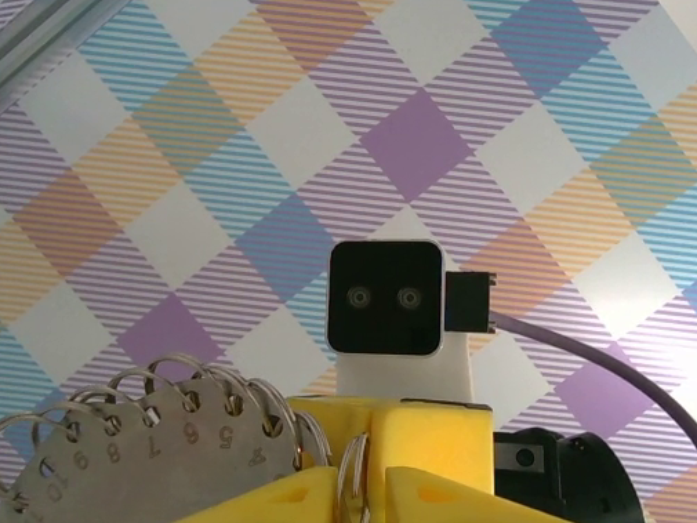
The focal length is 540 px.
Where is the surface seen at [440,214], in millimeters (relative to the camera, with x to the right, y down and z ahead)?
(101, -51, 591)

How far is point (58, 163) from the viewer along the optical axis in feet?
1.97

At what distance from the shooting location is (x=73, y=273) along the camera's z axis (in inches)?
23.85

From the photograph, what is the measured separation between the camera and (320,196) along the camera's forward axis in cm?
59.4

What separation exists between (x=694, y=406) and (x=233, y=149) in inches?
23.22

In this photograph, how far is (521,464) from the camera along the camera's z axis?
6.83 inches

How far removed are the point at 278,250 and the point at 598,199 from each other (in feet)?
1.15

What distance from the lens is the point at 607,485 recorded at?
21.8 centimetres

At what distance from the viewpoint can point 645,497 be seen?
1.978 feet

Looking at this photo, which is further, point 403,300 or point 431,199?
point 431,199

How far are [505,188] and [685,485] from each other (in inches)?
15.83

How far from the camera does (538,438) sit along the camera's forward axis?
178 millimetres

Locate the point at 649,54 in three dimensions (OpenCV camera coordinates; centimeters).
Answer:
(31.6, -21.7, 57.0)

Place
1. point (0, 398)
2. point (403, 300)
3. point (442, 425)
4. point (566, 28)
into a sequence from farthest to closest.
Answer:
point (0, 398) → point (566, 28) → point (403, 300) → point (442, 425)

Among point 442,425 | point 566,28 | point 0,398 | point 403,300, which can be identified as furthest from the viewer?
point 0,398

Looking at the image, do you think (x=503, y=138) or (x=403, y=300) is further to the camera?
(x=503, y=138)

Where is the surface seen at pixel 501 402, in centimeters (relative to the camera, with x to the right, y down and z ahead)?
(17.3, 15.9, 60.0)

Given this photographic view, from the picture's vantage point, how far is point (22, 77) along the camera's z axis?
1.924 ft

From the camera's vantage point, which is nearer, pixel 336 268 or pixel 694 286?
pixel 336 268

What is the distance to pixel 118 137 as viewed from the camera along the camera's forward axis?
0.60 metres

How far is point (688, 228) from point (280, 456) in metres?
0.61

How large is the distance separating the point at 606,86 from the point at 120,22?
0.52 metres

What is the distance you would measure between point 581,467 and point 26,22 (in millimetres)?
631
